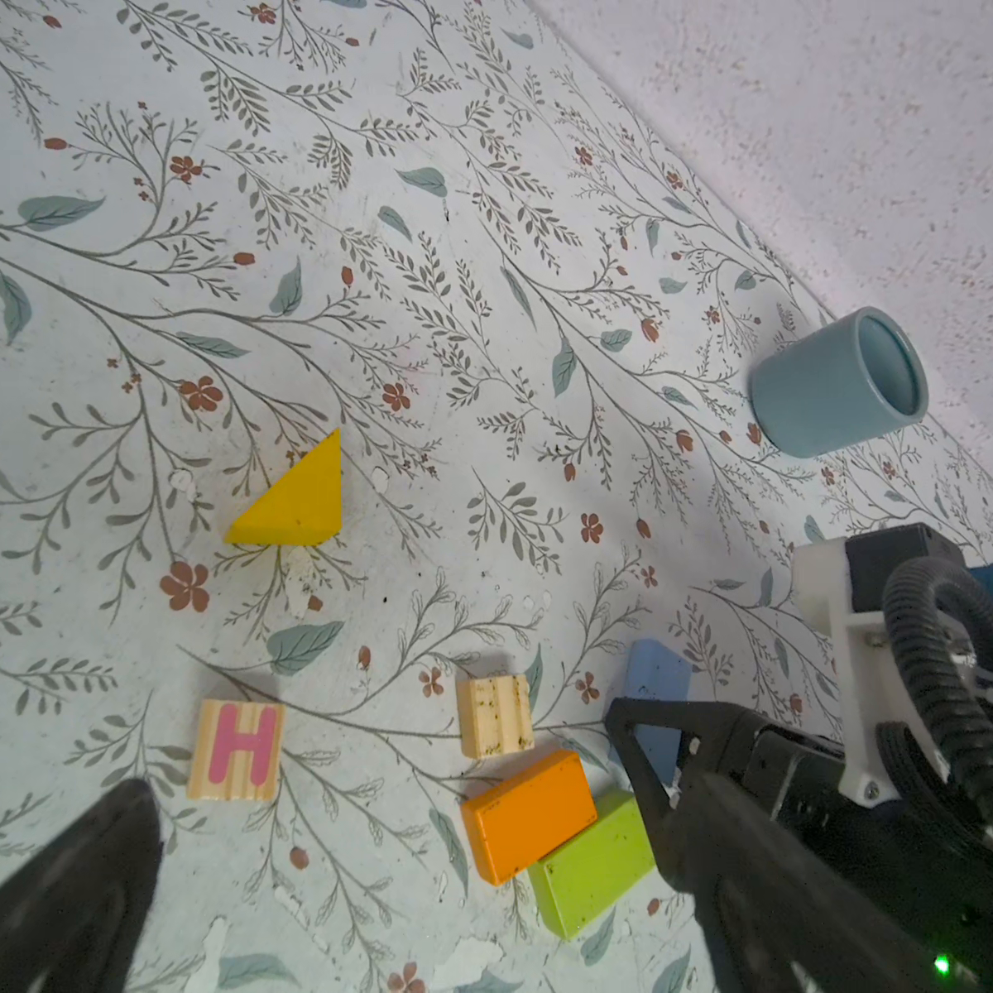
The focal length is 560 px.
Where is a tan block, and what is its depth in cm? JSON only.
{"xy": [493, 715], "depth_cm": 23.9}
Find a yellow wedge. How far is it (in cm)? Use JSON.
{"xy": [293, 502], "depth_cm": 21.2}
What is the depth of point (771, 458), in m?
0.399
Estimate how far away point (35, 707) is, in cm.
18.6
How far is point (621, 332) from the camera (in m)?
0.364
